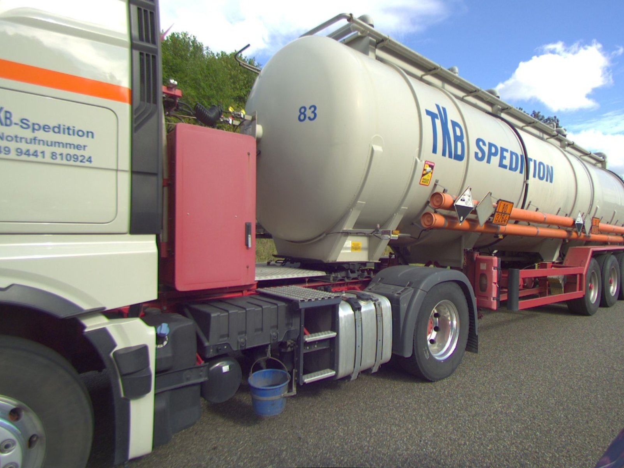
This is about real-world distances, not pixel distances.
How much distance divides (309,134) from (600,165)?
27.0 feet

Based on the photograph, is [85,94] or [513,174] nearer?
[85,94]

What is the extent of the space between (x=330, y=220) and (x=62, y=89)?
7.86 ft

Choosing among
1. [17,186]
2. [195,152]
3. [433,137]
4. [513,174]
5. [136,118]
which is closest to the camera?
[17,186]

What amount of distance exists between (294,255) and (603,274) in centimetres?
673

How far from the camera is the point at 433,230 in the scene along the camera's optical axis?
4.86 metres

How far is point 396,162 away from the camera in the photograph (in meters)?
3.71

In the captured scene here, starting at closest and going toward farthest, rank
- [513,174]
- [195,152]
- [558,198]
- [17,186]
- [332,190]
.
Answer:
[17,186] → [195,152] → [332,190] → [513,174] → [558,198]

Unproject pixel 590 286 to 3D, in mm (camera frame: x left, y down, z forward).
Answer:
(-4939, 897, 6622)

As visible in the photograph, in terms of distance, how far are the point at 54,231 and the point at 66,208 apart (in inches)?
4.7

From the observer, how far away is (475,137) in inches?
176

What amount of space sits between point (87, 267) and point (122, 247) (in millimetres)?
187

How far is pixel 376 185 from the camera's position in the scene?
11.9 feet

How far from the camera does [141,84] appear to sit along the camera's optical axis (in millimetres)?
2127

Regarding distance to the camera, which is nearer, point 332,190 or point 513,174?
point 332,190

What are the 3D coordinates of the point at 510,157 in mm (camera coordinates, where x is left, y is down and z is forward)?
(-2708, -1003, 5131)

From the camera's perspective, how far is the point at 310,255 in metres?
4.31

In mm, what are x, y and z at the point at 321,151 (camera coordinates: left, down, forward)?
(-97, -729, 3542)

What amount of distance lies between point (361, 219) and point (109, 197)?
8.03ft

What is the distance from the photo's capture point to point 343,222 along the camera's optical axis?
12.7 ft

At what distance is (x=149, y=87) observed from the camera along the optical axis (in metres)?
2.16

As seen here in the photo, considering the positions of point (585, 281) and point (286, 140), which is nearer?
point (286, 140)

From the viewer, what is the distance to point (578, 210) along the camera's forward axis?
6928 millimetres
